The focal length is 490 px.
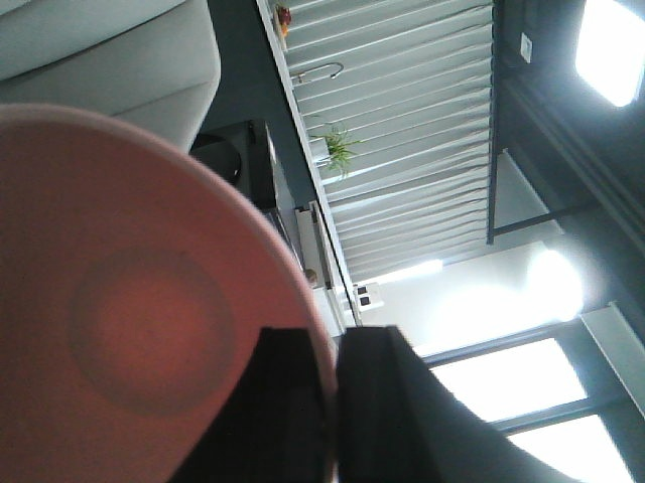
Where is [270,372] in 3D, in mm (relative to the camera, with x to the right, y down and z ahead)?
(-9, 27, 94)

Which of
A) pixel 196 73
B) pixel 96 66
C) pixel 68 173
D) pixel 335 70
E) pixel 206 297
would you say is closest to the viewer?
pixel 68 173

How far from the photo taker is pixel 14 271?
5.83 inches

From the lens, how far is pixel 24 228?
142mm

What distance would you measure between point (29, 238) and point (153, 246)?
35mm

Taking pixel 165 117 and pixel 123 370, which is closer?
pixel 123 370

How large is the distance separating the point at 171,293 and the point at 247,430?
0.08 meters

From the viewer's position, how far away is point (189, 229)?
0.458 feet

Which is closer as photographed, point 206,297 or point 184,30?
point 206,297

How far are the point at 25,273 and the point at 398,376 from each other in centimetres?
11.9

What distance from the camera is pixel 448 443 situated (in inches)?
2.81

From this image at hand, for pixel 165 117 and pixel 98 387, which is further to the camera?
pixel 165 117

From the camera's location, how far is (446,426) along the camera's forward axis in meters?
0.07

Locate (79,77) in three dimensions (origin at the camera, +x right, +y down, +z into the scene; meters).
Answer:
(-0.449, -0.283, 0.934)

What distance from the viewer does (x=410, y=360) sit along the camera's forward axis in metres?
0.09

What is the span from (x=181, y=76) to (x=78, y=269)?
91.5 centimetres

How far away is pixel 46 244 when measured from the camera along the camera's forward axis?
5.79 inches

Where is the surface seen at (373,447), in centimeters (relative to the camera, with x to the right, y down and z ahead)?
(0.8, 3.4, 7.8)

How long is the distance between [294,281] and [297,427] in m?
0.03

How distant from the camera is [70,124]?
11.5 cm

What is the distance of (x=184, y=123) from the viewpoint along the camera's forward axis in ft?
3.28

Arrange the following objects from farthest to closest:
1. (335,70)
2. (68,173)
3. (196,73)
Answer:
1. (335,70)
2. (196,73)
3. (68,173)

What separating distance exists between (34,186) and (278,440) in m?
0.10
